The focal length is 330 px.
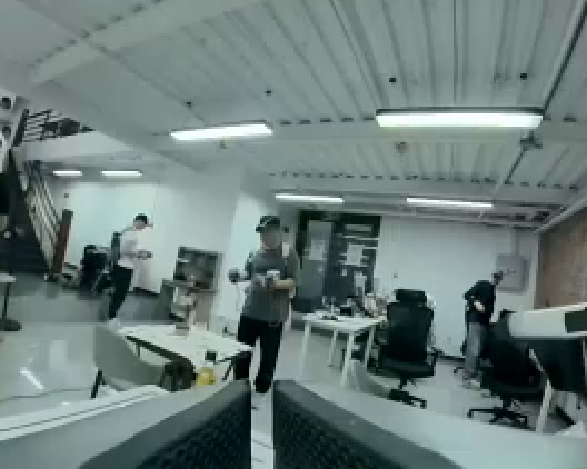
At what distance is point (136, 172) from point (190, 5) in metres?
4.266

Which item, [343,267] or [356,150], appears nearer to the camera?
[356,150]

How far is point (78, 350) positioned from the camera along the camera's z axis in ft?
10.452

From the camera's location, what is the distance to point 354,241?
578.4cm

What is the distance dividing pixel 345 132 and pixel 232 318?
3370mm

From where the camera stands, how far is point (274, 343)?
10.108 feet

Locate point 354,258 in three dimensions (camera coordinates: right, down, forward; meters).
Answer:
(1.047, 0.420, 5.743)

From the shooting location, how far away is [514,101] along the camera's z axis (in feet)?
9.083

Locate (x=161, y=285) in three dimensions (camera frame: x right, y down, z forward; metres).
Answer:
(-2.259, 0.897, 5.487)

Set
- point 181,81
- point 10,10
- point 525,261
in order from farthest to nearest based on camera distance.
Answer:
point 525,261, point 181,81, point 10,10

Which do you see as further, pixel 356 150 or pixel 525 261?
pixel 525 261

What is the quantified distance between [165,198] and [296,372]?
3611 mm

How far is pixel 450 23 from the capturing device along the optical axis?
2003 millimetres

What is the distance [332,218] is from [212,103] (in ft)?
9.855

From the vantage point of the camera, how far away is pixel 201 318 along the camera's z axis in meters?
5.334

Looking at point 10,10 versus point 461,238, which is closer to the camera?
point 10,10

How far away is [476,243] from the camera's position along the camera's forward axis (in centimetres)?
570.8

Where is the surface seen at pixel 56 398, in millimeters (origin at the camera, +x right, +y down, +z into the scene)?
(-1781, 1293, 2086)

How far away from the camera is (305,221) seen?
5.964 m

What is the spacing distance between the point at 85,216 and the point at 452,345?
23.388 ft

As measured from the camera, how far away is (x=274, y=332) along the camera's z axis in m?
3.055

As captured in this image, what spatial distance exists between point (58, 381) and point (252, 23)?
3336 mm

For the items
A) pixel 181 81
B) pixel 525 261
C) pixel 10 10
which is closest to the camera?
pixel 10 10
